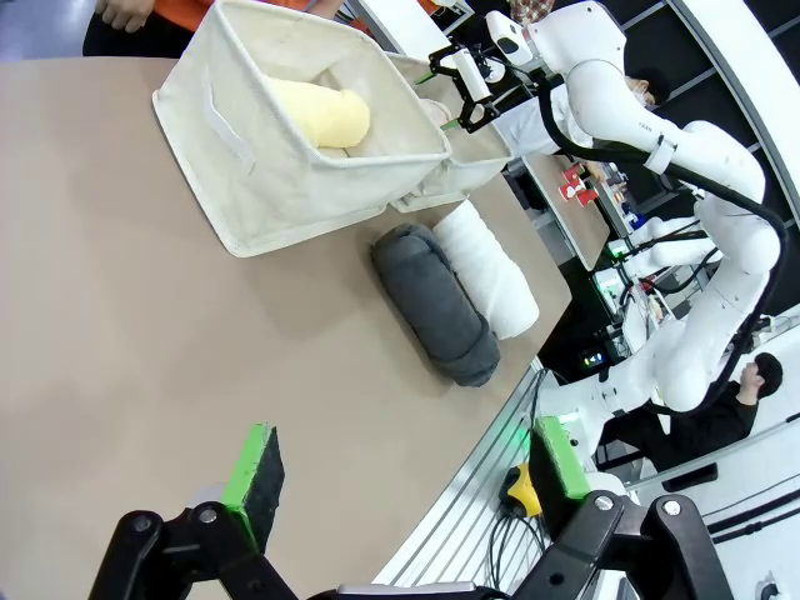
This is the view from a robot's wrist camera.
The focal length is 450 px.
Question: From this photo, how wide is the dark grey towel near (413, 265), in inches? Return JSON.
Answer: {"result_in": 2.9}

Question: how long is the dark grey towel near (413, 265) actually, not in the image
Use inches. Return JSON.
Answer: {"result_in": 8.2}

